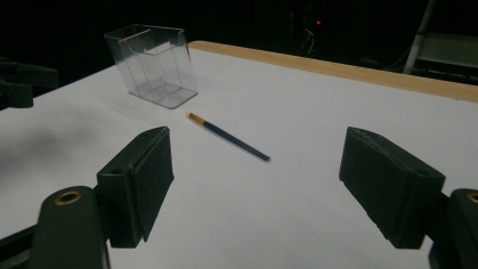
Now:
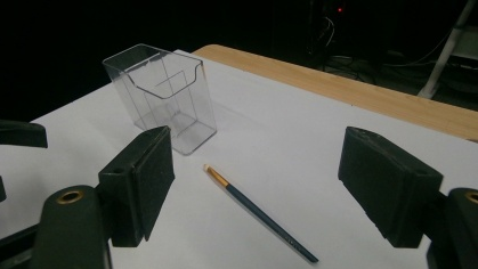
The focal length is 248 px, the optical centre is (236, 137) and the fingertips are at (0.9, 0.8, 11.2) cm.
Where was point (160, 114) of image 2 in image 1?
[152, 85]
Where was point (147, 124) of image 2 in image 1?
[141, 92]
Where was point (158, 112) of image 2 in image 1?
[150, 84]
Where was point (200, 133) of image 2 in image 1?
[184, 95]
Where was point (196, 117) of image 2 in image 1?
[181, 86]
